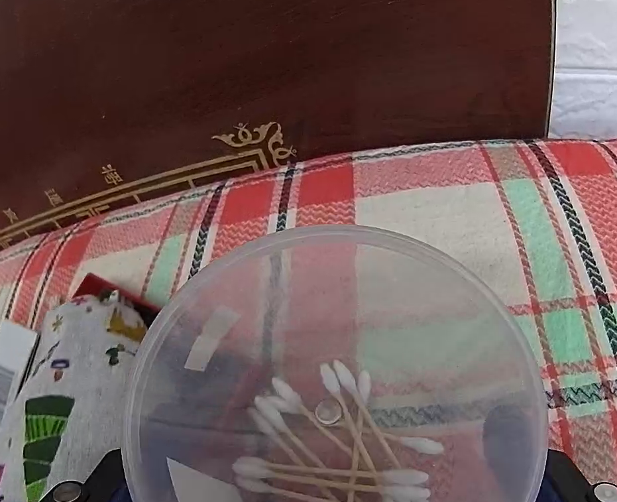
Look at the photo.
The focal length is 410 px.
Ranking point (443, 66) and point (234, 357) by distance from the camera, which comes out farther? Point (443, 66)
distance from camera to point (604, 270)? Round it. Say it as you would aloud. Sixteen centimetres
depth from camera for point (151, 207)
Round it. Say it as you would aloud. Thirty centimetres
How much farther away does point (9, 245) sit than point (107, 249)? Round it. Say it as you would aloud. Eight centimetres
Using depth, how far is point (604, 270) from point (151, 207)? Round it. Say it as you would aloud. Thirty centimetres
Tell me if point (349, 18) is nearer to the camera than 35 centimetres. Yes
